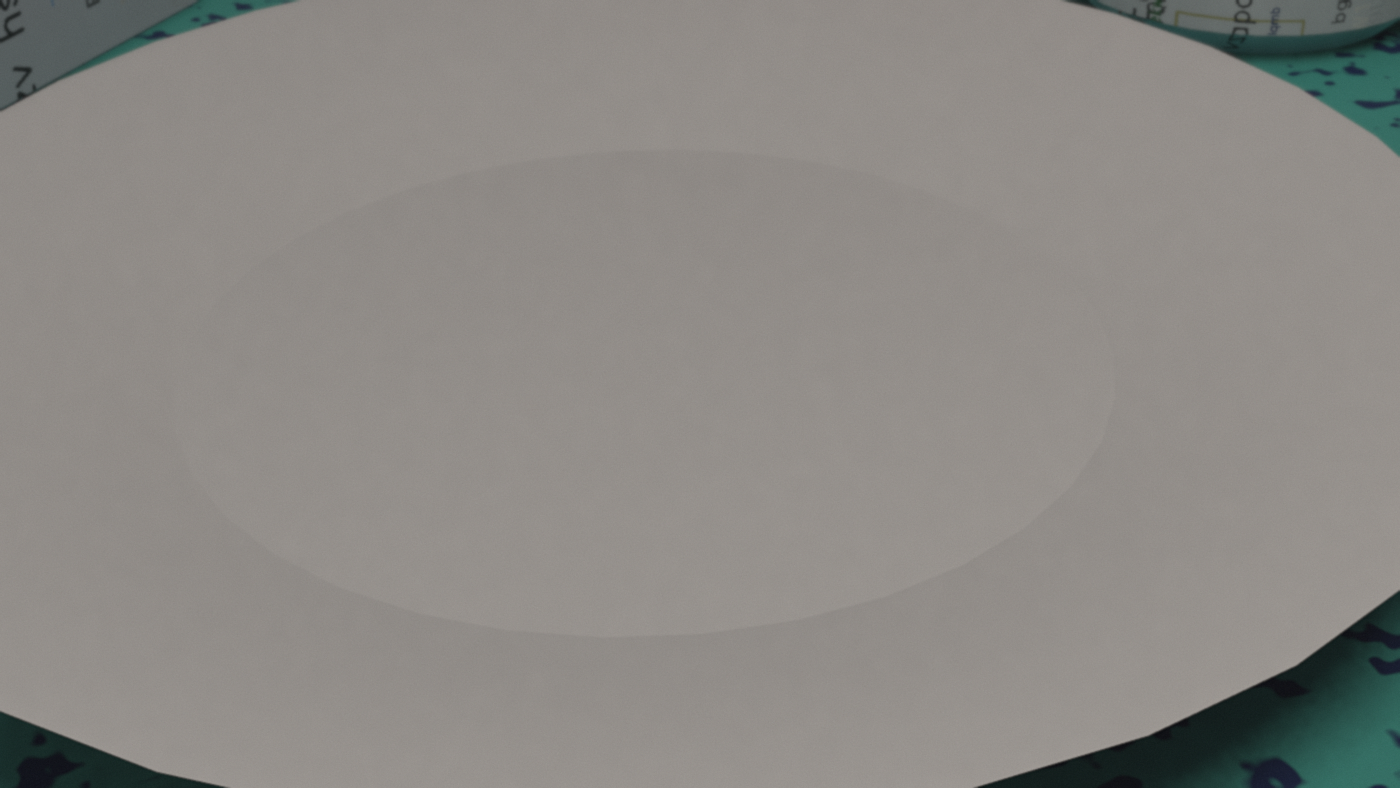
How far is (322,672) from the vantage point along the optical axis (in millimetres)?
232

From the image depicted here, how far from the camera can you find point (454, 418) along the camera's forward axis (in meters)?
0.288

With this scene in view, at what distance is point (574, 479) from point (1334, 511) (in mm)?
91

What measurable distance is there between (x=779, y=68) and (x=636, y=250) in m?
0.056

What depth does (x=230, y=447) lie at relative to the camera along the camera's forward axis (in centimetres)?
28.3

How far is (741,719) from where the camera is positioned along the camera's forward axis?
22.2 centimetres

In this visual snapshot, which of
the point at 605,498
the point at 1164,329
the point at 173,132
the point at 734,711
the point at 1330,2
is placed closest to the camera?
the point at 734,711

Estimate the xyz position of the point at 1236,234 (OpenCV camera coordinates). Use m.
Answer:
(0.076, -0.023, 0.311)

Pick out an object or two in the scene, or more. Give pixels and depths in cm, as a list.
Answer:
- plate (681, 392): 29.2 cm

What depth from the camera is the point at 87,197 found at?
0.325 m

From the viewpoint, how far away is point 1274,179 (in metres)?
0.319

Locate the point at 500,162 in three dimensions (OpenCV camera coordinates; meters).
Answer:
(-0.032, -0.037, 0.352)

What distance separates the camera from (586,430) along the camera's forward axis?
285 millimetres

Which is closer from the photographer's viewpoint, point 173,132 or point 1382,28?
point 173,132

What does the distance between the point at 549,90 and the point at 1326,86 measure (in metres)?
0.135

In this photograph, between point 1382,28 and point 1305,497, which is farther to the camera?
point 1382,28

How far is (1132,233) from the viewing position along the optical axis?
320 mm

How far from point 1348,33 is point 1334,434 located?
0.149 m
